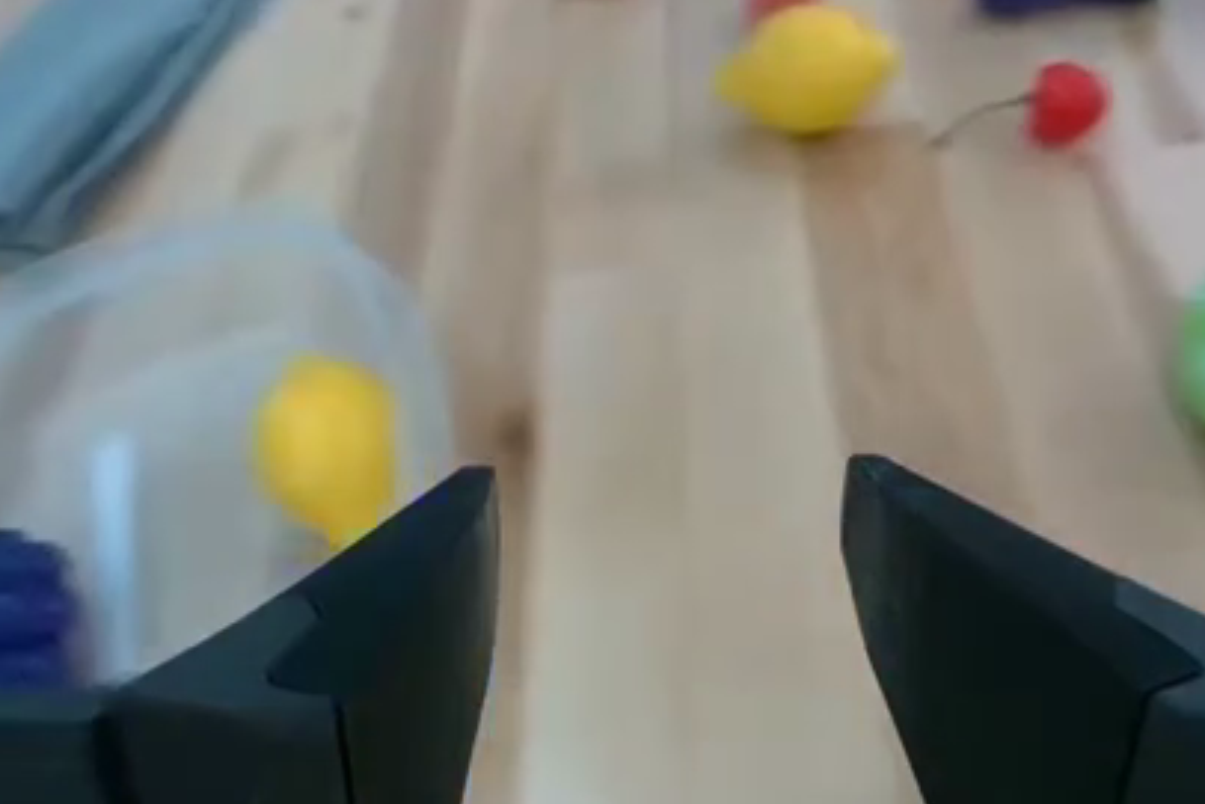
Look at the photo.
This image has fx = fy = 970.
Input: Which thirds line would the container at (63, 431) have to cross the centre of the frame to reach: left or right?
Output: right
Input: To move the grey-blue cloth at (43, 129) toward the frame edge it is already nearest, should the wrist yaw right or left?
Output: right
